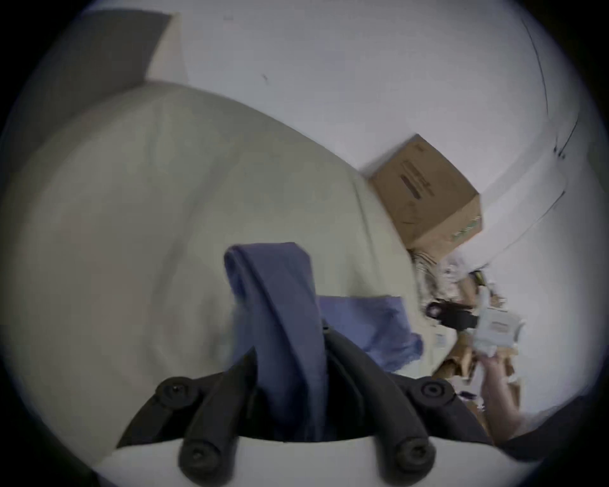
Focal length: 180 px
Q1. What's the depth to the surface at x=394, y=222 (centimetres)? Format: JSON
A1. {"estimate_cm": 93.7}

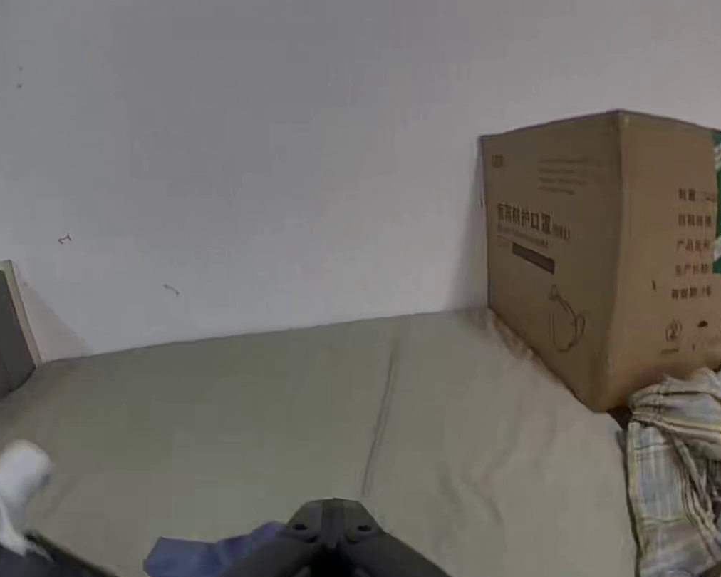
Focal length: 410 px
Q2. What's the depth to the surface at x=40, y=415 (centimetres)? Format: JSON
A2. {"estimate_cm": 73.6}

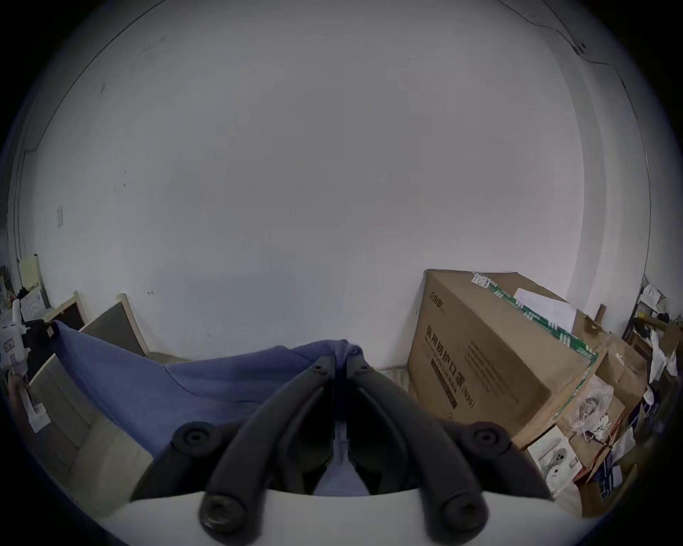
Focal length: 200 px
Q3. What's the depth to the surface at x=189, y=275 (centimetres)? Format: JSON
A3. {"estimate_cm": 68.1}

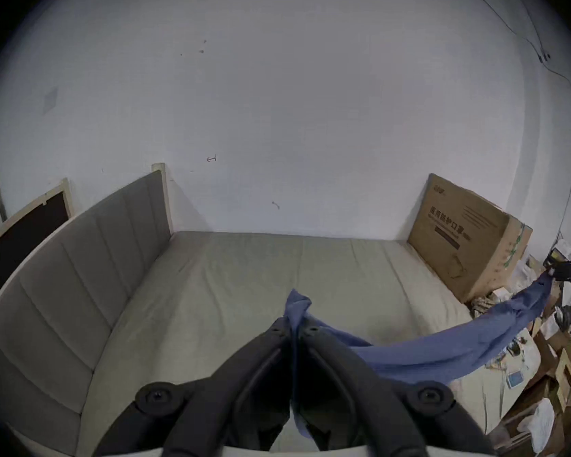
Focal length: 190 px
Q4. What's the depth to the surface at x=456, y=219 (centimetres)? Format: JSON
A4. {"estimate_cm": 76.6}

